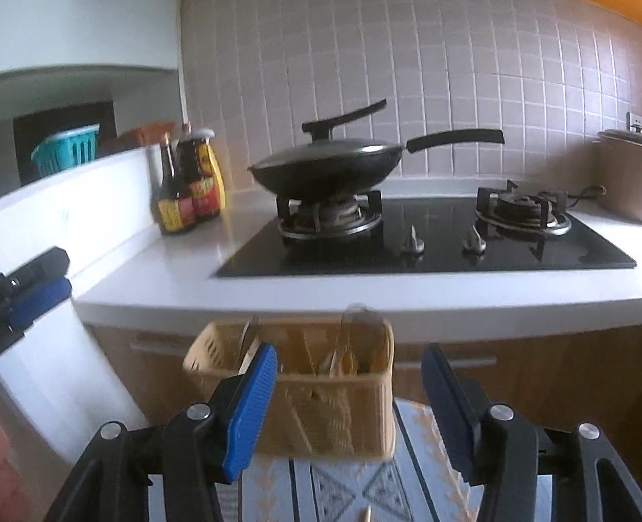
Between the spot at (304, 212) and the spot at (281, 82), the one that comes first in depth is the spot at (304, 212).
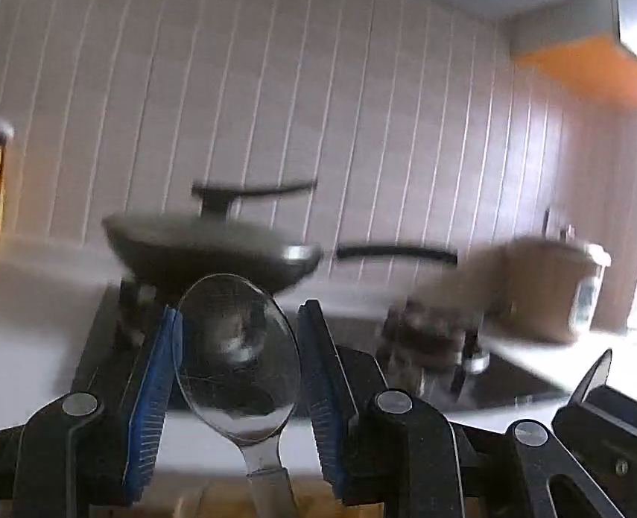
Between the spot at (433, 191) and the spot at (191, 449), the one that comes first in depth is the spot at (191, 449).
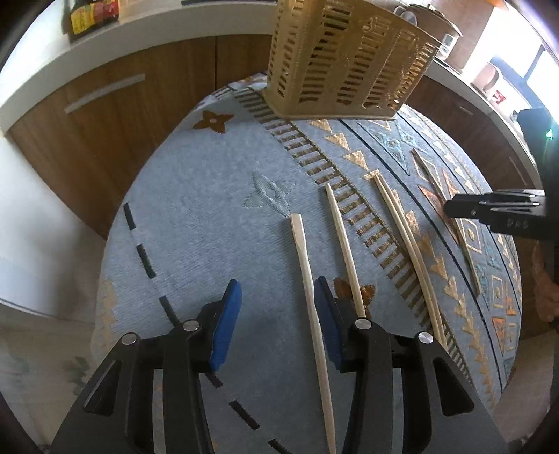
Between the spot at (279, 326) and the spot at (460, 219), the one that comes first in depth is the spot at (279, 326).
